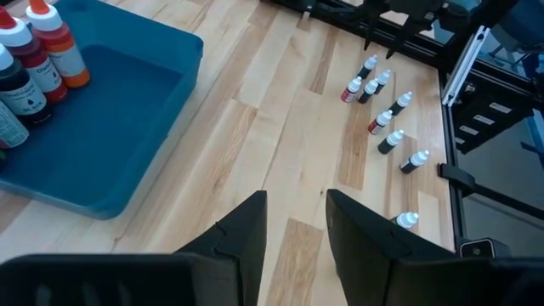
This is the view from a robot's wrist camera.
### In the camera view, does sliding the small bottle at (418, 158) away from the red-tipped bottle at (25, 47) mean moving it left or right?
Right.

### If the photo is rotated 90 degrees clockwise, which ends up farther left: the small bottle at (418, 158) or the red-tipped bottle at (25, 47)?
The small bottle.

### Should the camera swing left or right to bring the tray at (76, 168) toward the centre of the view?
Left.

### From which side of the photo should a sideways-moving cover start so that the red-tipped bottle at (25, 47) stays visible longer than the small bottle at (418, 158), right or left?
Right.

